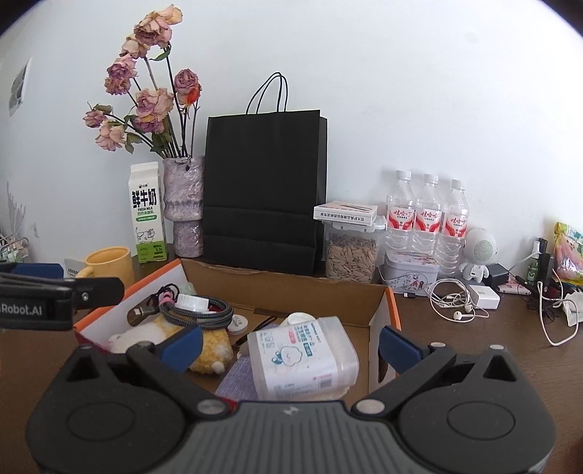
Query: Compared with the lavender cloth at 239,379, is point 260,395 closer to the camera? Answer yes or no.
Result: Yes
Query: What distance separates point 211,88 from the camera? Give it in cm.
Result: ~56.4cm
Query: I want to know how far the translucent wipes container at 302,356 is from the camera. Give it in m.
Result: ~0.202m
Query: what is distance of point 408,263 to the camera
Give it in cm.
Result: ~46.3cm
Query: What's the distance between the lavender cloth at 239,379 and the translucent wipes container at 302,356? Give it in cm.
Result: ~7.3cm
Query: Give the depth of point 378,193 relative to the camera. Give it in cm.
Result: ~56.1cm
